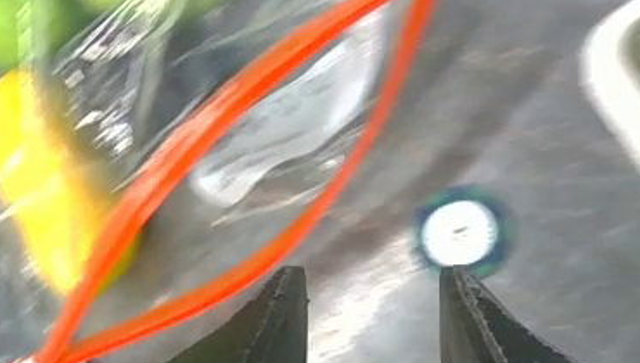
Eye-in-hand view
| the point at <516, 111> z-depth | 30.5 cm |
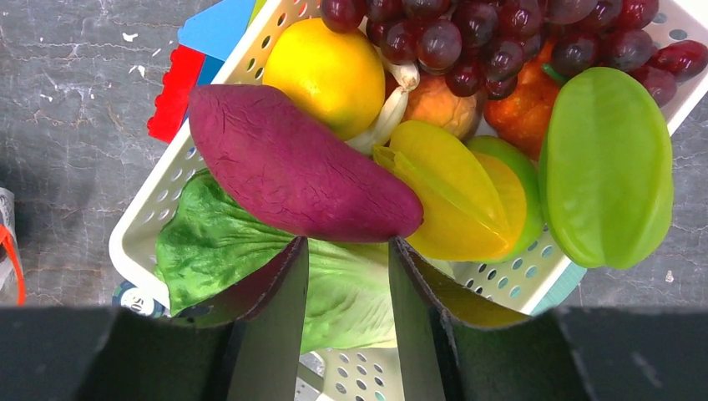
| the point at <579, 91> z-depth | 17.5 cm |
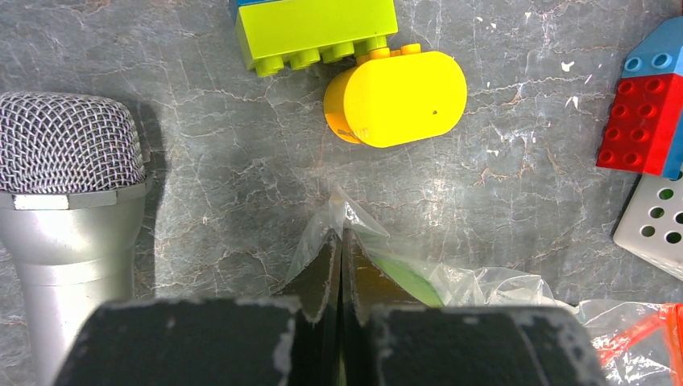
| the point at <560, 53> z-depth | 22.2 cm |
